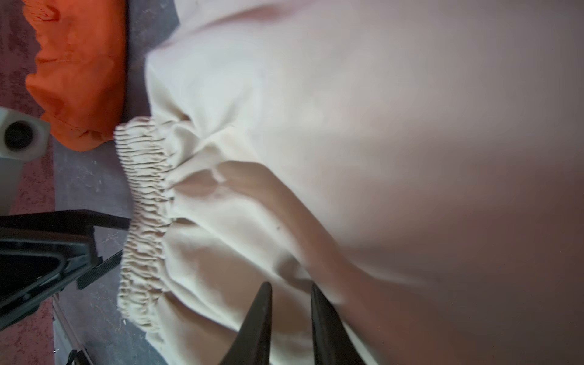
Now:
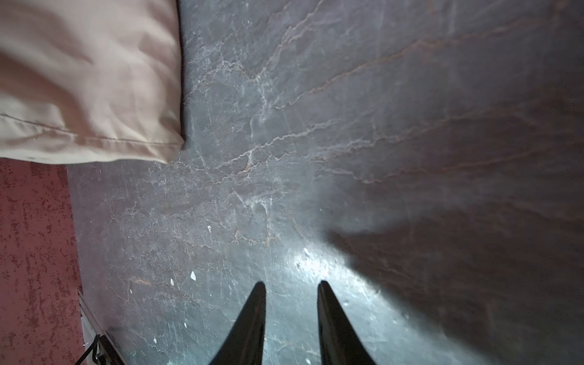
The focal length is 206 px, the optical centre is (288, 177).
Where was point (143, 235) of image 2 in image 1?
hidden
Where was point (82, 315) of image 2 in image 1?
[55, 319]
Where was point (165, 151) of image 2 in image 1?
moved
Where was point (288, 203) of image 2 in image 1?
hidden
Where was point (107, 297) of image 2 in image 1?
[91, 315]
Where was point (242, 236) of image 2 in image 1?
hidden
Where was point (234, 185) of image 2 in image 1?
hidden
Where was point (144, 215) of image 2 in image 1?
hidden
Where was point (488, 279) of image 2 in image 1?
out of view
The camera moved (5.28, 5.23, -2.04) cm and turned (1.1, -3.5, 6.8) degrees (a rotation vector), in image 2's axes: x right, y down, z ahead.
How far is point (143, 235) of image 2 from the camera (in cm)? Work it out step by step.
Match in image 1: hidden, so can't triangulate
Estimated depth ≈ 25.5 cm
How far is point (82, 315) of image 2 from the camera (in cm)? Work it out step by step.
Match in image 1: (55, 319)
Lens distortion: small, but non-square pixels can throw off triangulation
Estimated depth ≈ 54.7 cm
